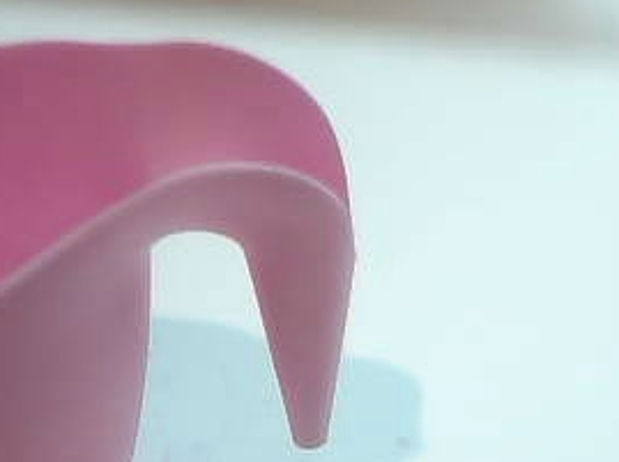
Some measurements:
The point at (86, 93) appears at a camera distance of 329 mm.
The distance of the point at (240, 295) from the point at (49, 336) is about 234 mm.
The distance from the camera to the point at (240, 295) is 506 mm.
The distance between the lens and the point at (318, 3) is 671 mm.
